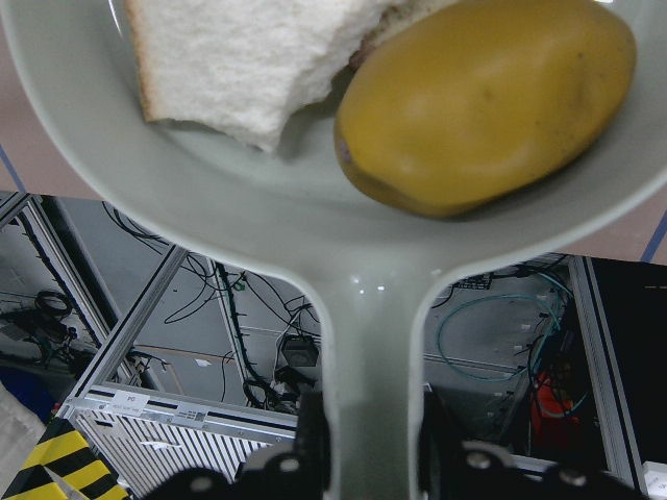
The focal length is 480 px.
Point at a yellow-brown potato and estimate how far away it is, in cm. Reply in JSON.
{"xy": [485, 99], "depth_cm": 12.8}
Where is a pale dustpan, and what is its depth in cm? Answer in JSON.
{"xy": [314, 208], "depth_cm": 17.9}
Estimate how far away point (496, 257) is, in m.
0.135
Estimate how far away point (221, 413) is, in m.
0.991
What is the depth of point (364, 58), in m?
0.166
